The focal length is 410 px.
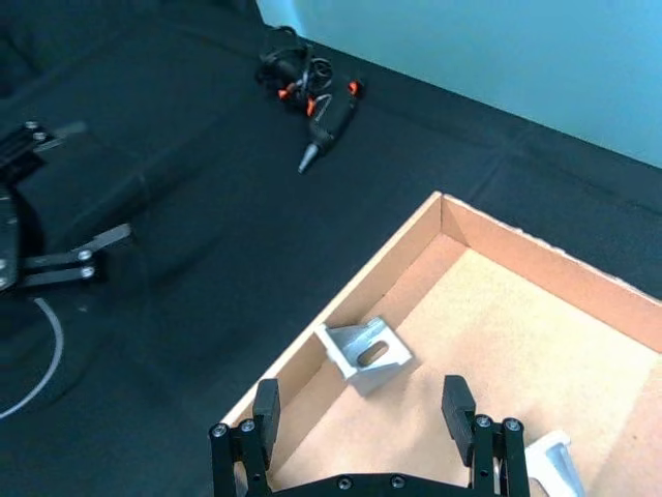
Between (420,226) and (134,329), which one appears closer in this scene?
(420,226)

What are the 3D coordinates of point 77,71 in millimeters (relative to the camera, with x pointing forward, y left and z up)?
(546, 342, 240)

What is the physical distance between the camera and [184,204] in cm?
36.7

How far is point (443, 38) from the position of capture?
2.272ft

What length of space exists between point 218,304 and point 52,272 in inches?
4.37

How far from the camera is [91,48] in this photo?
57.7 centimetres

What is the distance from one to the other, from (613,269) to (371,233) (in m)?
0.162

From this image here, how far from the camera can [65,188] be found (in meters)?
0.411

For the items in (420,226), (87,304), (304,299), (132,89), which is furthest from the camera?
(132,89)

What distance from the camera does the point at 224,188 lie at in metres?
0.369

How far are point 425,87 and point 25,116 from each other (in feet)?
1.595

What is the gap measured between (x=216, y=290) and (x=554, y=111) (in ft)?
1.973

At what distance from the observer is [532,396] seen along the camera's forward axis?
8.91 inches

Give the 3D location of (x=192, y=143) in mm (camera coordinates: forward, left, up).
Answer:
(414, 140, 108)

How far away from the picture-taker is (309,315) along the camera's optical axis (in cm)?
28.4

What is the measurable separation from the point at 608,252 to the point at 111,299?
1.197 feet

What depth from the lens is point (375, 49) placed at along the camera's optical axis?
830mm

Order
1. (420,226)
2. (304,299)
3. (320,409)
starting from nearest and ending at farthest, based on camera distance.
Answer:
1. (320,409)
2. (420,226)
3. (304,299)

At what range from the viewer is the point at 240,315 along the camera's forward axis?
294 millimetres

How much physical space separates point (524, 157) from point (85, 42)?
702 millimetres

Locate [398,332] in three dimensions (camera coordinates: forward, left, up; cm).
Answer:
(26.1, -4.4, -5.4)

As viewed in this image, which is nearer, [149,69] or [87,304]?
[87,304]

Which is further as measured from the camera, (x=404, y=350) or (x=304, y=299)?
(x=304, y=299)
